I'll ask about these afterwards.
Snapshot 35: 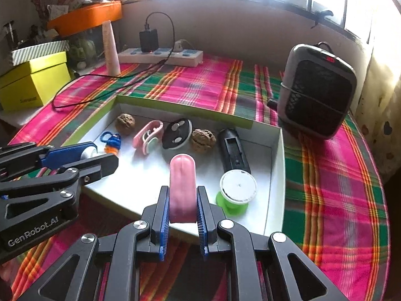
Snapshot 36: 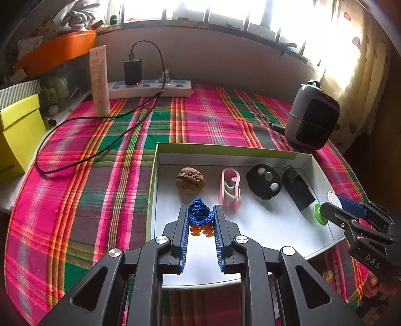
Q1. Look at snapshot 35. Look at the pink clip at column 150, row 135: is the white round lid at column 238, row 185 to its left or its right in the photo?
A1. right

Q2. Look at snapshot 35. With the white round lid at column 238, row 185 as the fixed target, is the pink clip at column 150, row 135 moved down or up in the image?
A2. down

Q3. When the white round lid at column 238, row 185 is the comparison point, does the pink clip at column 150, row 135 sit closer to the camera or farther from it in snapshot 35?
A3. farther

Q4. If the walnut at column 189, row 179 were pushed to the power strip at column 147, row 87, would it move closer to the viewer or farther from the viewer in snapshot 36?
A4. farther

